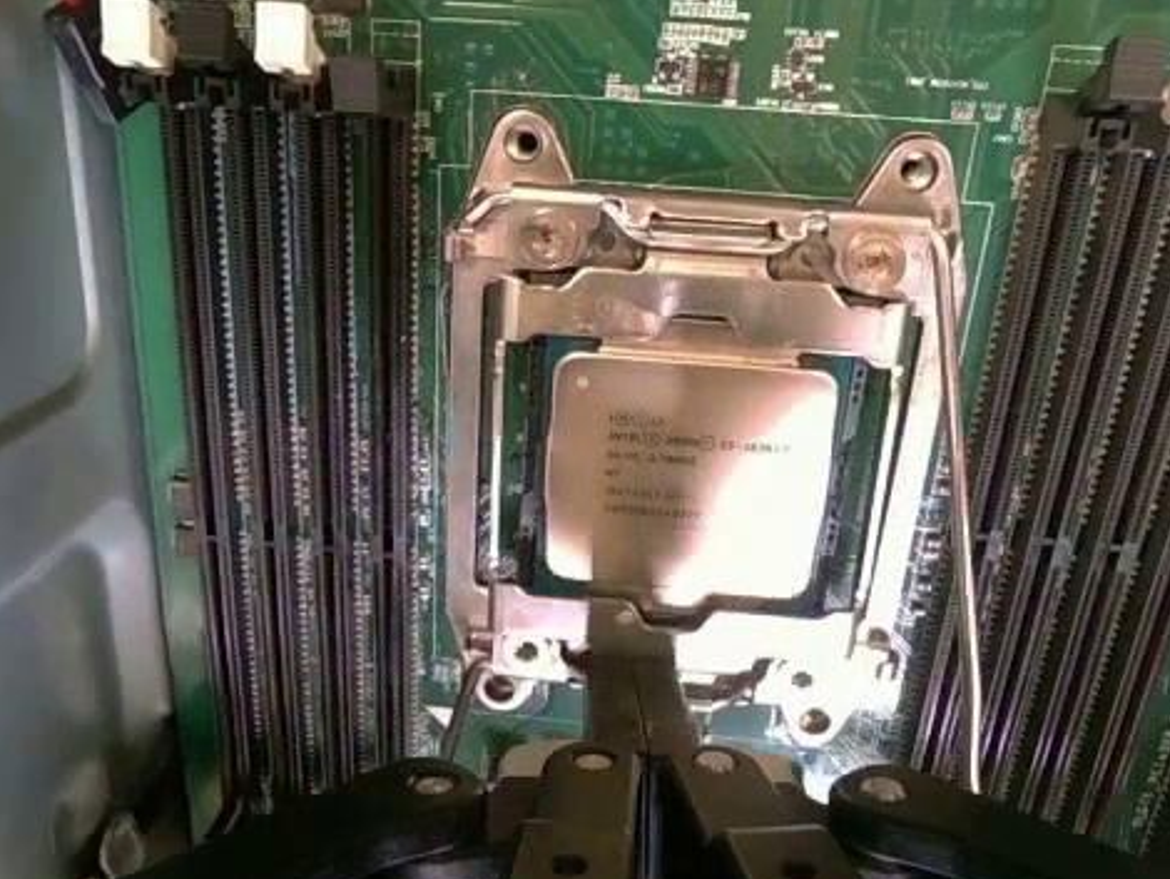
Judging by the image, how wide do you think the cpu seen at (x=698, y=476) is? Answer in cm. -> About 4.3 centimetres
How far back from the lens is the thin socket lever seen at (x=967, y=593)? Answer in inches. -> About 6.2 inches
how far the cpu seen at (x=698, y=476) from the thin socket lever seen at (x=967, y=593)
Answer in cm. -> About 5.0 centimetres
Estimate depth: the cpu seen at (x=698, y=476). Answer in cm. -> About 15.0 centimetres
